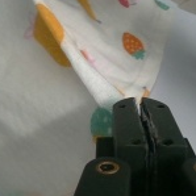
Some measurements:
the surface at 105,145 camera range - 3.6 in
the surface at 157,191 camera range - 3.2 in
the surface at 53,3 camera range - 9.4 in
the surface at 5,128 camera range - 5.8 in
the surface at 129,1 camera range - 11.7 in
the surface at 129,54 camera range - 10.1 in
